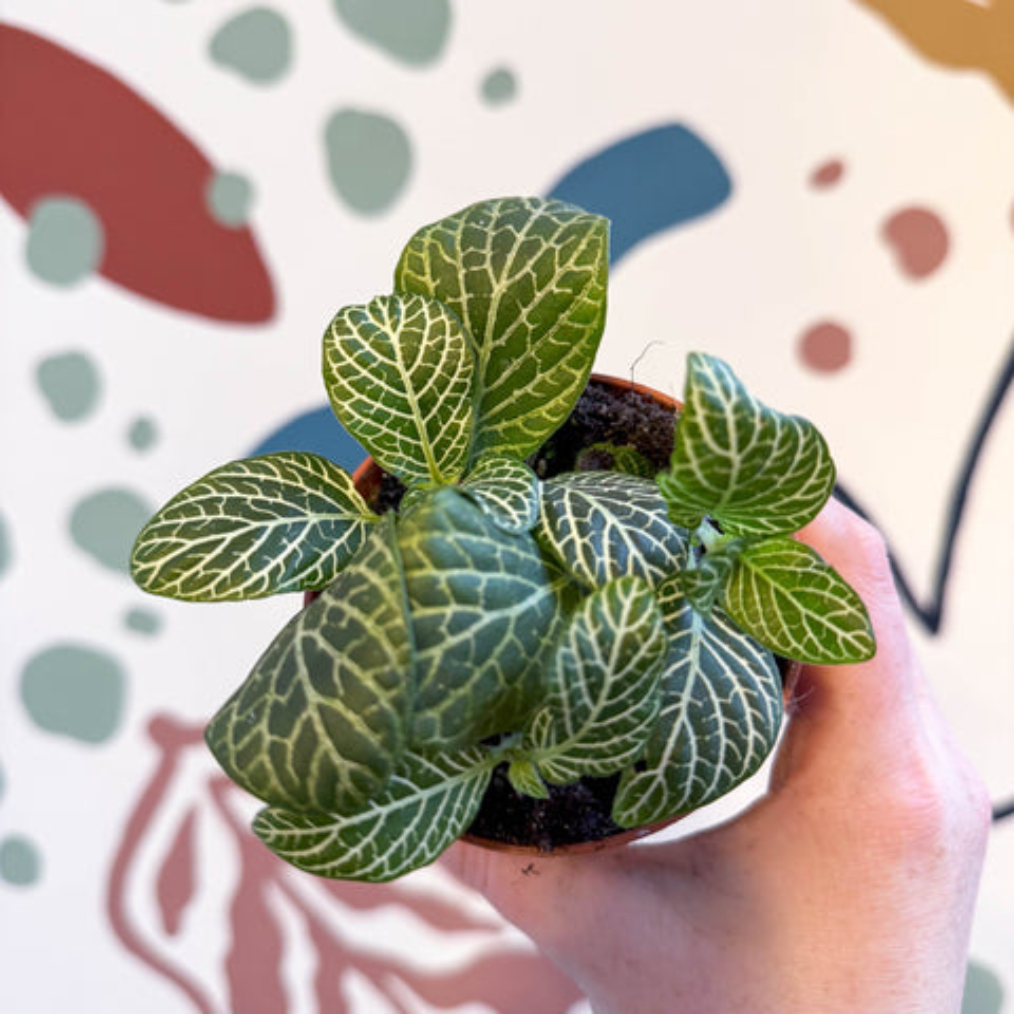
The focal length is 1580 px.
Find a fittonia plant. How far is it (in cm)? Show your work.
Position in the image: (501, 567)
Opposite edges: (210, 725), (805, 421)
Size in the image = √((805 − 210)² + (725 − 421)²) = 668 px
Actual size ≈ 10.6 cm
Distance = focal length × actual size ÷ size in the image = 1580 × 10.6 ÷ 668 = 25.1 cm
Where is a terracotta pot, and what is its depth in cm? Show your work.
Position in the image: (615, 839)
Opposite edges: (590, 379), (607, 848)
Size in the image = √((607 − 590)² + (848 − 379)²) = 469 px
Actual size ≈ 8.8 cm
Distance = focal length × actual size ÷ size in the image = 1580 × 8.8 ÷ 469 = 29.6 cm
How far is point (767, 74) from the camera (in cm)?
38.8
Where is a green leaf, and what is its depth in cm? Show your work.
Position in the image: (328, 693)
Opposite edges: (273, 803), (391, 516)
Size in the image = √((391 − 273)² + (803 − 516)²) = 310 px
Actual size ≈ 4.6 cm
Distance = focal length × actual size ÷ size in the image = 1580 × 4.6 ÷ 310 = 23.4 cm
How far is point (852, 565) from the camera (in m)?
0.309
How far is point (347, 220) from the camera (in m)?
0.388
